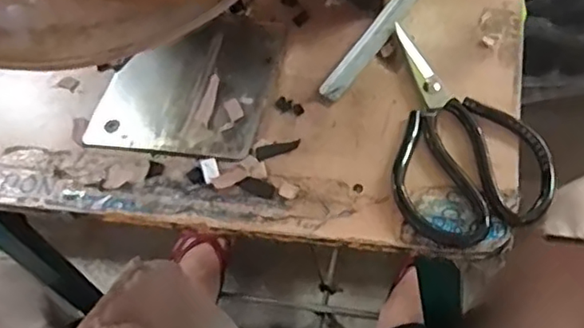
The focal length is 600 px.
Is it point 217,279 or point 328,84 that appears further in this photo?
point 217,279

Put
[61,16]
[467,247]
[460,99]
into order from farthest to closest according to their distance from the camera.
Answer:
[460,99], [467,247], [61,16]

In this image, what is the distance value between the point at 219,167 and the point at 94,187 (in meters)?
0.086

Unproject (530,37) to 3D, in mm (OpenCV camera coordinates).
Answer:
(382, -202, 894)

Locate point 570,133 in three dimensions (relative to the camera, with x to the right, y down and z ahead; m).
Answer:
(0.497, -0.053, 0.993)

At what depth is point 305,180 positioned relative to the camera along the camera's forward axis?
42.0 cm

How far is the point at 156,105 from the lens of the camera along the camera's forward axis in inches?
18.27

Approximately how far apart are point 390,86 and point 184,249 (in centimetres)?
64.5

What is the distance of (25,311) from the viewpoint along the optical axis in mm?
718

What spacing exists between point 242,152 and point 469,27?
0.202 metres

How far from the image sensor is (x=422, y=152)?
40.9 cm

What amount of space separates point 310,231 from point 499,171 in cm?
13.3

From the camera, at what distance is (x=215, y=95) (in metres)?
0.464

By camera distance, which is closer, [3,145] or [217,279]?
[3,145]

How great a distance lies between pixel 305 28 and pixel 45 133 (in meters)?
0.205

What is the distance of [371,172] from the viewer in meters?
0.412

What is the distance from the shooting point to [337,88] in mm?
447

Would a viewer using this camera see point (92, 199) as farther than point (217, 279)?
No

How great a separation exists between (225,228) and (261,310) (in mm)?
743

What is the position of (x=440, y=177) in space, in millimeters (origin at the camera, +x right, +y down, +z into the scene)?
(103, 9, 399)

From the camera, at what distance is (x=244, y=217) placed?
1.371 ft

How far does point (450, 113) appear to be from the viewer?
41.3 cm

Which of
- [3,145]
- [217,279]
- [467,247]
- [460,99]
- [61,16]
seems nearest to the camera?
[61,16]
